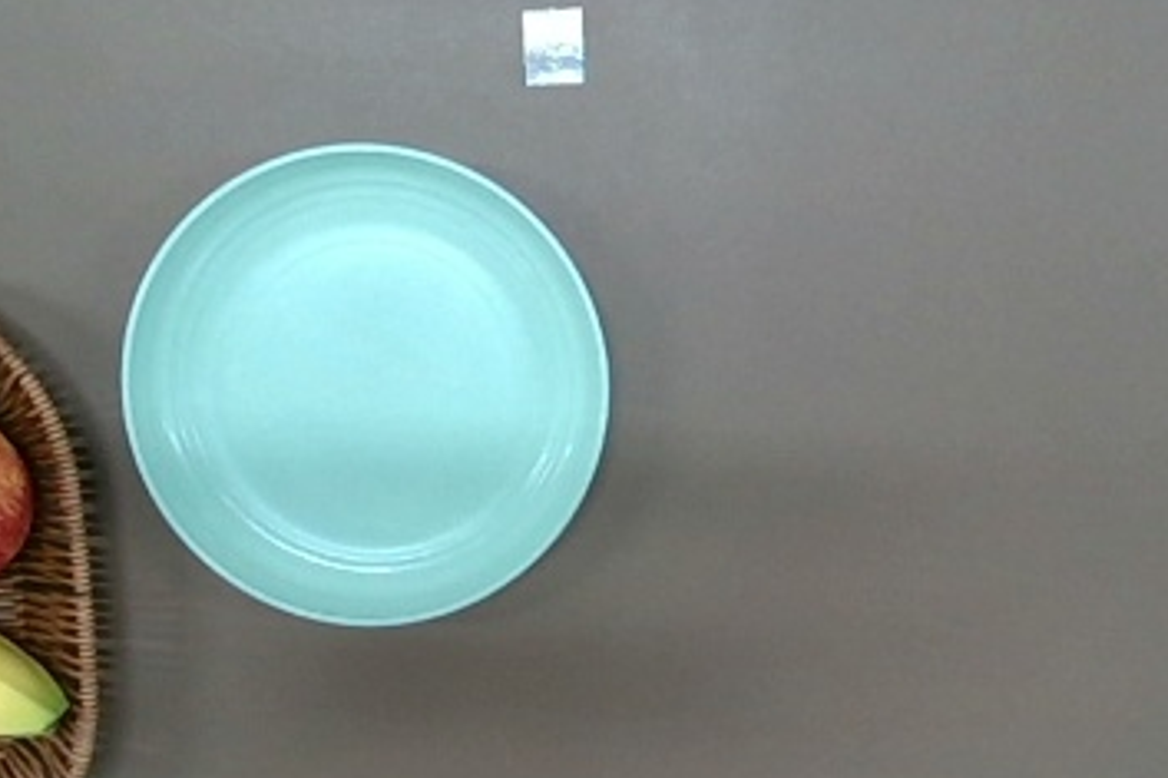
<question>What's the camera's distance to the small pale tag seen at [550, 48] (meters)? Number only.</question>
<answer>0.523</answer>
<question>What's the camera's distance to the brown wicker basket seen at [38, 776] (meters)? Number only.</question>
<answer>0.549</answer>
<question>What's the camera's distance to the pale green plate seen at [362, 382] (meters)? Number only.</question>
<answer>0.539</answer>
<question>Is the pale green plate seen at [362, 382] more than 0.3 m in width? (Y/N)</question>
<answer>N</answer>
